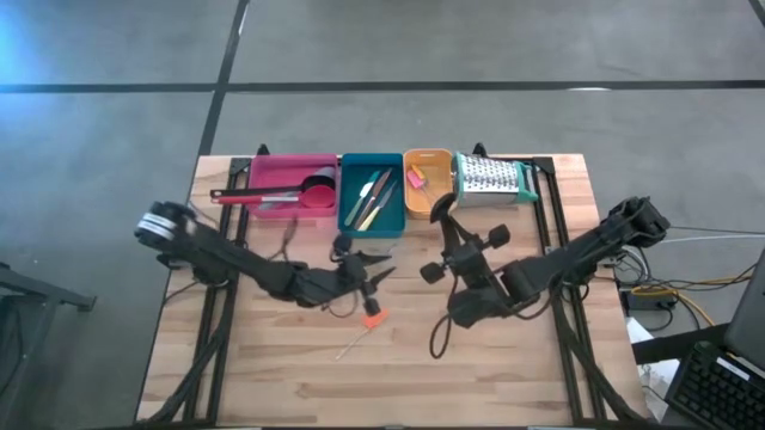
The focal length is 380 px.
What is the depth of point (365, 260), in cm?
80.8
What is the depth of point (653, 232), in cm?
66.1
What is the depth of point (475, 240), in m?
0.738
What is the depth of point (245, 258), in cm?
72.1
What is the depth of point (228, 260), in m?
0.700
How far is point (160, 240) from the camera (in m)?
0.679
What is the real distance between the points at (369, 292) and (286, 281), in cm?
17.2
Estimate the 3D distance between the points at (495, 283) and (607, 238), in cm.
20.0
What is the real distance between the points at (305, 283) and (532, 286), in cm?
40.2
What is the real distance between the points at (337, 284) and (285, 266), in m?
0.112
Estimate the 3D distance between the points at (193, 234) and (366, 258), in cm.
33.8
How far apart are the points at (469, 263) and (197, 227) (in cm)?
48.7
